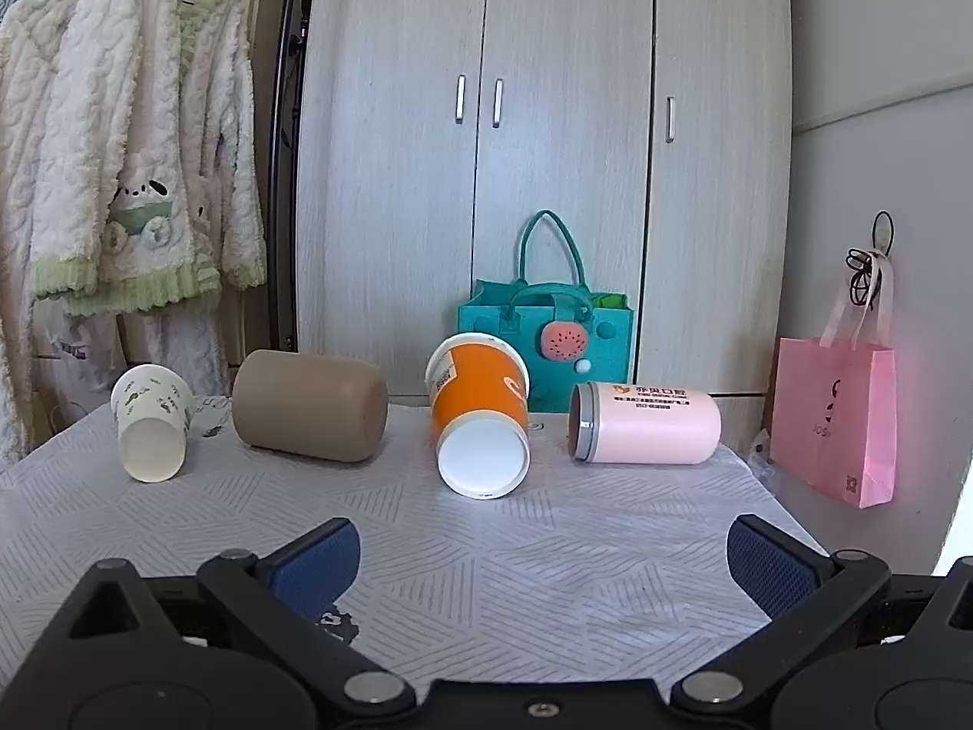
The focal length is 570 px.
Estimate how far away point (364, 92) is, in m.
0.944
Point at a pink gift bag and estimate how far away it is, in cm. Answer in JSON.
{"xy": [835, 393], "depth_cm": 91.6}
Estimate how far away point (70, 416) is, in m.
1.111
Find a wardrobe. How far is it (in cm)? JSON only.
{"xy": [524, 38], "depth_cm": 96.3}
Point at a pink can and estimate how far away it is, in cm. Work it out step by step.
Pixel: (617, 424)
Endpoints: (642, 462), (646, 387)
Apparent size = sqrt((646 - 642)^2 + (462 - 387)^2) = 75 px
Actual size ≈ 5.6 cm
Depth = focal length * actual size / apparent size = 570 * 5.6 / 75 = 42.6 cm
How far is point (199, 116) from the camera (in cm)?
75.1
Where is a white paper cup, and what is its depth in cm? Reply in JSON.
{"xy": [152, 399], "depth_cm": 33.7}
